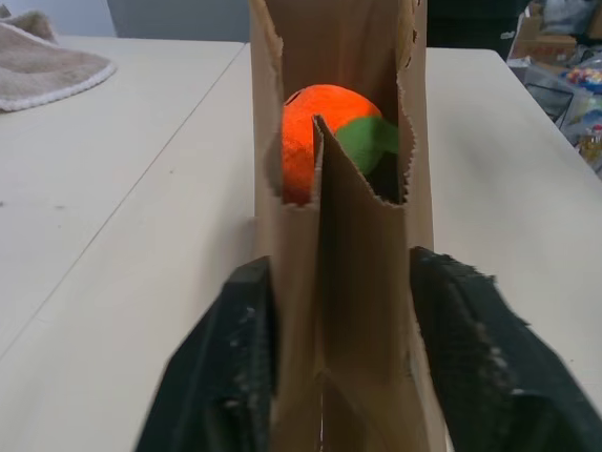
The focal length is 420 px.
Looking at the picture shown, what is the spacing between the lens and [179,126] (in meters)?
0.411

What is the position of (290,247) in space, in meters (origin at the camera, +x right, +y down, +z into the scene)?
(-0.002, 0.004, 0.082)

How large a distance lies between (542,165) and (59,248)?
37.6 centimetres

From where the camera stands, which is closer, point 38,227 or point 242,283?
point 242,283

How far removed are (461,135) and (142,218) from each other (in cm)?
29.3

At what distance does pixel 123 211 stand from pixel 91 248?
41 millimetres

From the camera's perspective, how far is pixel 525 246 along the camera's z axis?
0.266 meters

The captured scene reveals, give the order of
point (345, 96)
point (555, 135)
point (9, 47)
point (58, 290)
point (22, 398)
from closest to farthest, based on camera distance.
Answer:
point (345, 96) < point (22, 398) < point (58, 290) < point (555, 135) < point (9, 47)

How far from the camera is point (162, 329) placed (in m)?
0.221

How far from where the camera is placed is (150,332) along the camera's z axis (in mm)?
220

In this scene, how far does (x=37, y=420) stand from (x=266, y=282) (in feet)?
0.550

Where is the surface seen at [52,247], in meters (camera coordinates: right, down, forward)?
(-0.162, 0.014, 0.273)

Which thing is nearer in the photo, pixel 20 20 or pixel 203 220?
pixel 203 220

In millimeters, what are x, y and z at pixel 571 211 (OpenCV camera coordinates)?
(198, -10, 296)

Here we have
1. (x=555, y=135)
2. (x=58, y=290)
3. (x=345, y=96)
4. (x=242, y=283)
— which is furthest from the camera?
(x=555, y=135)

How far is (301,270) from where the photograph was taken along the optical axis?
8.2cm

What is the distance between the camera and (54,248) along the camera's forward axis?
0.272 metres

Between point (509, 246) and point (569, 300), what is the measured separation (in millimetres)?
49

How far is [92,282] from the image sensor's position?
24.9 centimetres

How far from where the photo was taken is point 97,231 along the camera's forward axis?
285 millimetres

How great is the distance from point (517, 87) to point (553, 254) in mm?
305

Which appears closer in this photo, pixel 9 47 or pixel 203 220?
pixel 203 220

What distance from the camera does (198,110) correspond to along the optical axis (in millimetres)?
440
